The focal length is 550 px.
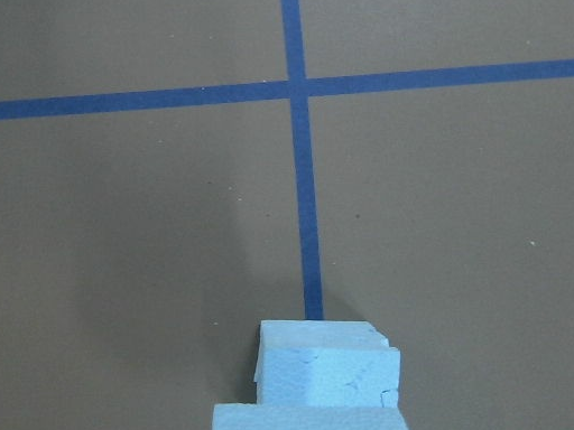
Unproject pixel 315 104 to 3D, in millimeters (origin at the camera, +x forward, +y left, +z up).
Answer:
(295, -16, 60)

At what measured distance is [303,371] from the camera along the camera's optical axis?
23.8cm

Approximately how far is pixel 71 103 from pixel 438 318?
8.98 inches

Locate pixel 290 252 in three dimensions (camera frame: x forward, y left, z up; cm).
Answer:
(29.4, -0.2, -2.0)

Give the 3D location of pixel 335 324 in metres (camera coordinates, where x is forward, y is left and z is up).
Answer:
(0.286, -0.026, -0.057)

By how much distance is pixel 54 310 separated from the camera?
0.30 metres

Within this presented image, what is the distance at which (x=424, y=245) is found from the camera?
11.52 inches

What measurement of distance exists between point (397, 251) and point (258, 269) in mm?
75

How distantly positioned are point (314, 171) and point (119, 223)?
0.11m

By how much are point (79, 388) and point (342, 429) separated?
0.642 feet

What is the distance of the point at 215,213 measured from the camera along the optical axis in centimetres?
29.6

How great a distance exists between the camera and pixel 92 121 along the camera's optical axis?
0.977 feet

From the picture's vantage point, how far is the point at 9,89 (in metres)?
0.30

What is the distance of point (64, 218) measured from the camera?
0.30 m

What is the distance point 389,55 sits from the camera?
295 millimetres

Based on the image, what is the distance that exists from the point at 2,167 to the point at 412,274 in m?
0.23

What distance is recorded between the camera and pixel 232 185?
11.64 inches

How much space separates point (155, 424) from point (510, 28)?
0.29 meters
